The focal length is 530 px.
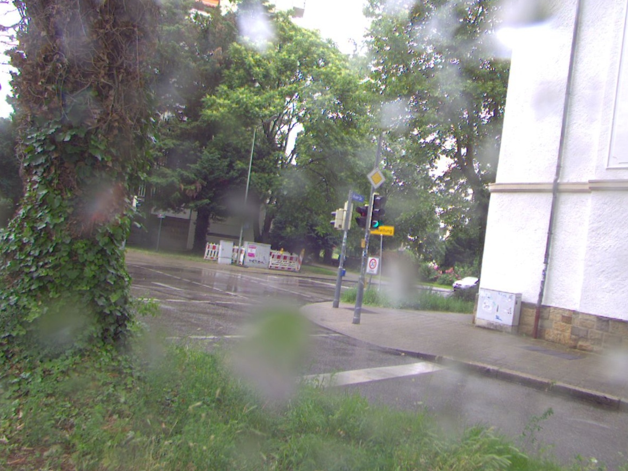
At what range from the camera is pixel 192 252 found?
3982 centimetres

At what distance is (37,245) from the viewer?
28674 millimetres

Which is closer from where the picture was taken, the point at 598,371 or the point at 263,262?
the point at 598,371

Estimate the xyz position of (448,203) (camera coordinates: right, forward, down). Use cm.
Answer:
(565, 2176, -129)

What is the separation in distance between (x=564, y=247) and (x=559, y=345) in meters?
2.34

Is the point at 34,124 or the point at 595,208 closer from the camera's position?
the point at 595,208

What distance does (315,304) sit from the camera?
17.5m

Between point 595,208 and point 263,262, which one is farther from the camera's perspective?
point 263,262

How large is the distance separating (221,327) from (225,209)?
25262 mm

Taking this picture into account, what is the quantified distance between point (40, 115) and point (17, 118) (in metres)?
3.01

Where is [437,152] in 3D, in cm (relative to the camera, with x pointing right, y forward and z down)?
(504, 2108, -322)

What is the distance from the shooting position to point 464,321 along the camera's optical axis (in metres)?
15.1

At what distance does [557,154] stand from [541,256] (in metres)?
2.57

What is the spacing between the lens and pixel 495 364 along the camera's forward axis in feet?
29.4

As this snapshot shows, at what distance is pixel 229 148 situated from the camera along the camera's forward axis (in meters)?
39.0

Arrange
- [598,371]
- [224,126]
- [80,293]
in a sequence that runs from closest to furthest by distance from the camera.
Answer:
[80,293]
[598,371]
[224,126]

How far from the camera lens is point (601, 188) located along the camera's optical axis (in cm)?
1182

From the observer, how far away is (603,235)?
460 inches

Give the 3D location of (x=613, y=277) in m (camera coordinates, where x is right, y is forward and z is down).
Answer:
(6.84, 11.42, 0.92)

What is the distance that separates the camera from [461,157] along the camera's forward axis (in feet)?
80.2

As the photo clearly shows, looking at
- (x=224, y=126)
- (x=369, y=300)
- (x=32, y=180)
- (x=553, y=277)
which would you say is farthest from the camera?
(x=32, y=180)

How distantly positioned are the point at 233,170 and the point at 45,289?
30968mm

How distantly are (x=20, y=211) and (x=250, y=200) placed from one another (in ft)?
62.4
